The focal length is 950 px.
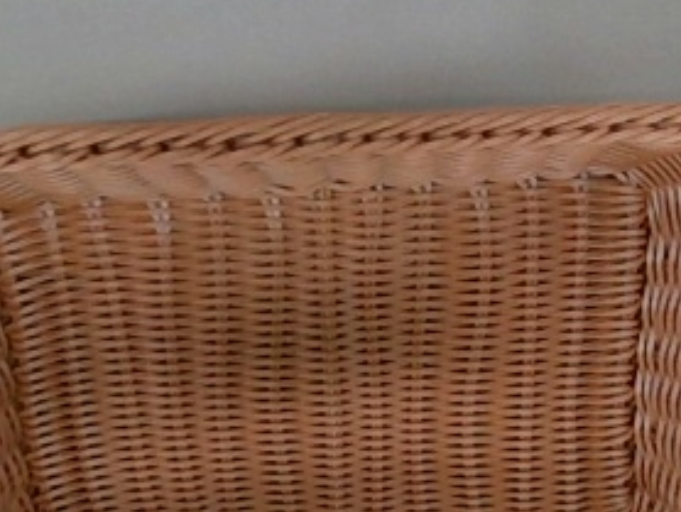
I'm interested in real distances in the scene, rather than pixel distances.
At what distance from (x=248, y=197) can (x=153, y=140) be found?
0.07 meters

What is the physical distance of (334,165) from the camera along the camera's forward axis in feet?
1.15

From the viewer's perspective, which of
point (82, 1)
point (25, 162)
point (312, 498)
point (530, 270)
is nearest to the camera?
point (25, 162)

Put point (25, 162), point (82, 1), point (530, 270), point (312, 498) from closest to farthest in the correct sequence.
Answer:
point (25, 162) < point (82, 1) < point (530, 270) < point (312, 498)

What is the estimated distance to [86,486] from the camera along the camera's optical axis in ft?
1.38

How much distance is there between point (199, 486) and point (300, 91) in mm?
181

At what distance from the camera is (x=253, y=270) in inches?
15.60

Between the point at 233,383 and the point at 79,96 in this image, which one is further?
the point at 233,383

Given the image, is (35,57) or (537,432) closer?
(35,57)

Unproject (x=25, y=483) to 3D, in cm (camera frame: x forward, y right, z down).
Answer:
(41.6, -13.8, 10.0)

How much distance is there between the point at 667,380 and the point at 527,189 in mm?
104

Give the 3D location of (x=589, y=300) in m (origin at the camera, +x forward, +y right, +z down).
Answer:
(0.410, 0.107, 0.019)

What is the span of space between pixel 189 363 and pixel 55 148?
12.1 centimetres

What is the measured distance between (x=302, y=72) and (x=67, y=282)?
130 millimetres

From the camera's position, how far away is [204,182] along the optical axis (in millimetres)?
364

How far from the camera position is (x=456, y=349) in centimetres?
41.3

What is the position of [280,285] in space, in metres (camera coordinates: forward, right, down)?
(0.399, -0.025, 0.012)

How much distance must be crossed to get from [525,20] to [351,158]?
0.333 feet

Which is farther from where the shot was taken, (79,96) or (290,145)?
(79,96)

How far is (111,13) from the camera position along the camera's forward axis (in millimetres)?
371

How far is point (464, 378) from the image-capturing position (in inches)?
16.40

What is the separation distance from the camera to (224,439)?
1.375 feet

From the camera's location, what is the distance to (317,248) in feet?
1.29
